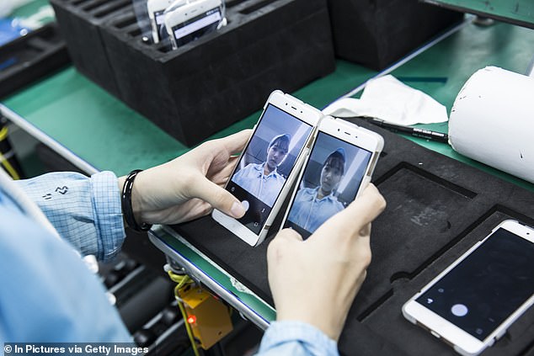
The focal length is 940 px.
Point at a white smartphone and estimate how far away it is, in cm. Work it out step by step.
Pixel: (269, 164)
Edge pixels: (239, 236), (296, 98)
Span in pixels = √((296 − 239)² + (236 − 98)²) = 149 px
Actual span ≈ 14.5 cm
Depth = focal length × actual span ÷ span in pixels = 940 × 14.5 ÷ 149 = 91.5 cm
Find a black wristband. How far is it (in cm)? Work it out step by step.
Pixel: (128, 204)
Edge pixels: (128, 174), (136, 231)
Span in pixels = √((136 − 128)² + (231 − 174)²) = 58 px
Actual span ≈ 5.8 cm
Depth = focal length × actual span ÷ span in pixels = 940 × 5.8 ÷ 58 = 94.0 cm
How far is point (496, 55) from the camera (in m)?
1.131
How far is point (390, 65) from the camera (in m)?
1.172
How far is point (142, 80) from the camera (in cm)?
111.3
